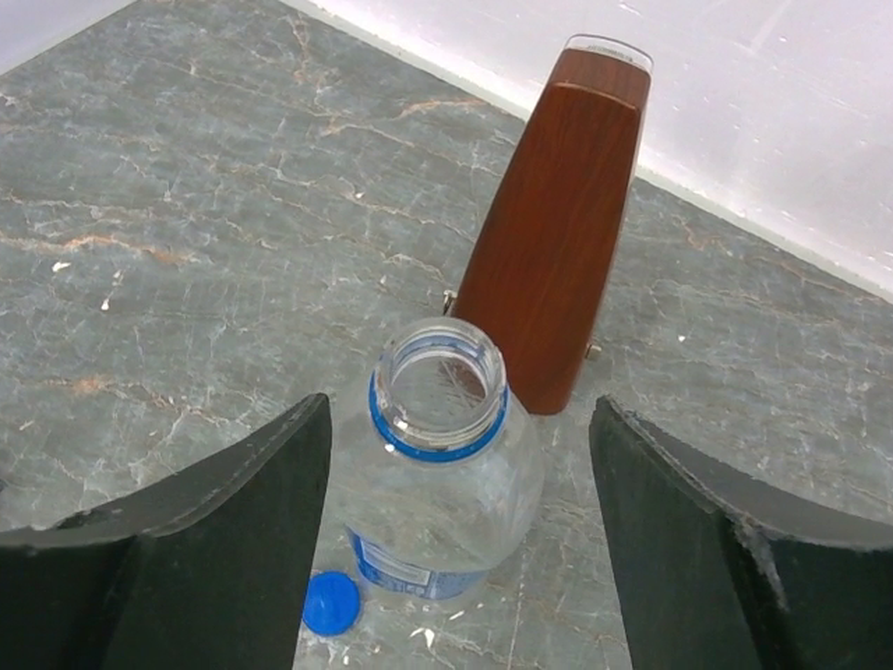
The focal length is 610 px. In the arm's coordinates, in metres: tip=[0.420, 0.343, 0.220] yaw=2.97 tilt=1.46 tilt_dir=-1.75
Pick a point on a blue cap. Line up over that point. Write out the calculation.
Blue cap: pixel (332, 592)
Going straight down, the gripper lands at: (460, 404)
Offset right in the picture ≈ -0.046 m
Offset up in the picture ≈ -0.012 m
Picture right, in the arm's axes = (cos(yaw), sin(yaw)) = (cos(2.97), sin(2.97)) = (-0.985, 0.171)
Picture up, in the arm's axes = (-sin(yaw), cos(yaw)) = (-0.171, -0.985)
Move = offset right * picture right + offset up * picture up = -0.046 * (-0.985, 0.171) + (-0.012) * (-0.171, -0.985) = (0.047, 0.004) m
Target = tip + move = (0.420, 0.343) + (0.047, 0.004) = (0.467, 0.347) m
Length of the move = sqrt(0.047^2 + 0.004^2) = 0.047 m
Already lined up (within 0.02 m)? 0.047 >= 0.02, so no
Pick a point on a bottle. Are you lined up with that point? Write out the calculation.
Bottle: pixel (434, 447)
Going straight down, the gripper lands at: (460, 404)
Offset right in the picture ≈ -0.006 m
Offset up in the picture ≈ -0.017 m
Picture right, in the arm's axes = (cos(yaw), sin(yaw)) = (cos(2.97), sin(2.97)) = (-0.985, 0.171)
Picture up, in the arm's axes = (-sin(yaw), cos(yaw)) = (-0.171, -0.985)
Move = offset right * picture right + offset up * picture up = -0.006 * (-0.985, 0.171) + (-0.017) * (-0.171, -0.985) = (0.009, 0.016) m
Target = tip + move = (0.420, 0.343) + (0.009, 0.016) = (0.429, 0.359) m
Length of the move = sqrt(0.009^2 + 0.016^2) = 0.018 m
Lined up (within 0.02 m)? 0.018 < 0.02, so yes
